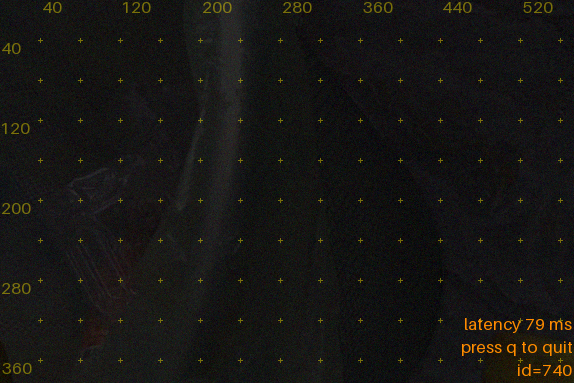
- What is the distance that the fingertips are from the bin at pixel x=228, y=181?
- The gap is 1.6 in.
